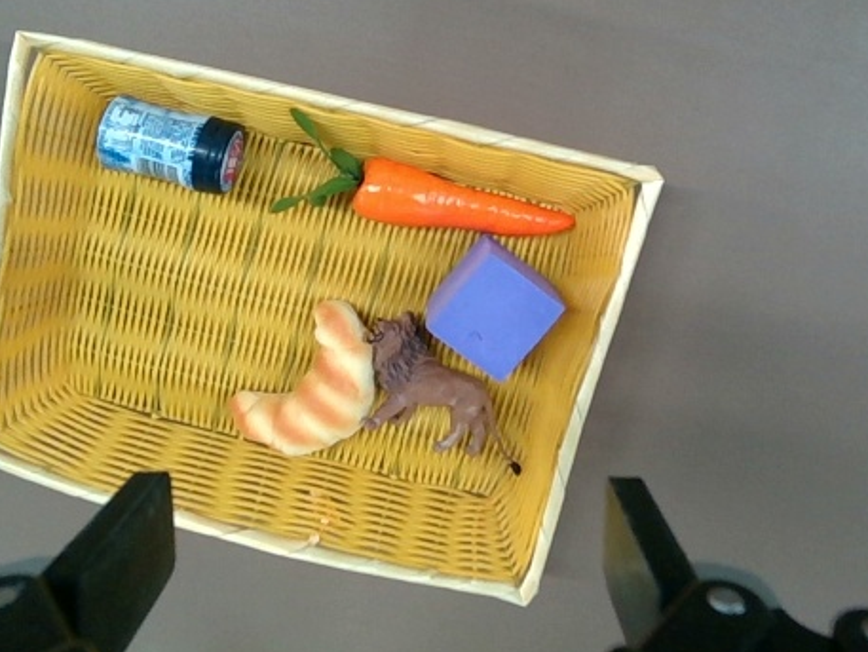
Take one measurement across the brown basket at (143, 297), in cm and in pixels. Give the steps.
Real span ≈ 28.8 cm
Edge pixels: (241, 543), (340, 99)
Apparent span = sqrt((340 - 241)^2 + (543 - 99)^2) = 455 px
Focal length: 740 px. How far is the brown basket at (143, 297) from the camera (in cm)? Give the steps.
Distance = focal length * real span / apparent span = 740 * 28.8 / 455 = 46.8 cm
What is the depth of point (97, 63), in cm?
43.8
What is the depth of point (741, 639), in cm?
9.6
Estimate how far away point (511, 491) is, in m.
0.504
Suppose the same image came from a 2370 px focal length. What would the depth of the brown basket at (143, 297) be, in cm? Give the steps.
Distance = focal length * real span / apparent span = 2370 * 28.8 / 455 = 150.0 cm
